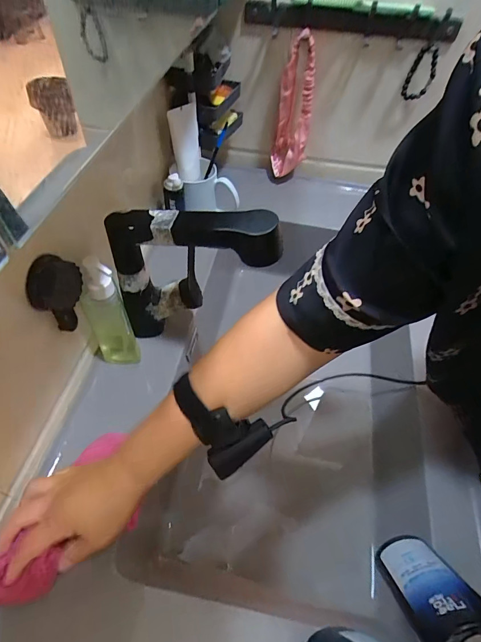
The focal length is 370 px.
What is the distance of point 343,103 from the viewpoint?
65.5 centimetres

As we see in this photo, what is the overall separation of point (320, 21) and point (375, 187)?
42.6 cm

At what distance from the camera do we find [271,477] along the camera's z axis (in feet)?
1.872

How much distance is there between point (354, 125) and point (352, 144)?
34 millimetres

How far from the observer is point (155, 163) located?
24.20 inches

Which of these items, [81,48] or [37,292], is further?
[81,48]

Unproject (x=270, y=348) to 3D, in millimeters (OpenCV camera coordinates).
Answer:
(27, 24, 324)

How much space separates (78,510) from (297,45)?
2.252ft

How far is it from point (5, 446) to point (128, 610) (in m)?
0.209

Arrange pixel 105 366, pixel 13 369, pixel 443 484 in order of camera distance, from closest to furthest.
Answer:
pixel 13 369 → pixel 443 484 → pixel 105 366

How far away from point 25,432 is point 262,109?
2.137ft

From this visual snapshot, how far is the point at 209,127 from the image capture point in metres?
0.616

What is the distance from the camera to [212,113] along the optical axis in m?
0.593

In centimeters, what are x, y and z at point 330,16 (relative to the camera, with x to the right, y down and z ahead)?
(13.1, -44.1, 53.3)

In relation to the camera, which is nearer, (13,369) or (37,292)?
(37,292)

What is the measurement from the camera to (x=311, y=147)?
2.319ft

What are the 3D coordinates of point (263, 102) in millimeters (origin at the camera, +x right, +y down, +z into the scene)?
(41, -402, 676)

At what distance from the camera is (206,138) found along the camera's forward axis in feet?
2.075

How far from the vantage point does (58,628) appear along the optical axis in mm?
348

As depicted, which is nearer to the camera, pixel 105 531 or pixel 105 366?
pixel 105 531

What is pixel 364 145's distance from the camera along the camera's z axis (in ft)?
2.331

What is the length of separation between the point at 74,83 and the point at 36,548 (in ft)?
2.773

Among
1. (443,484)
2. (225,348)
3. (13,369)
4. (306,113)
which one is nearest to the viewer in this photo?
(225,348)
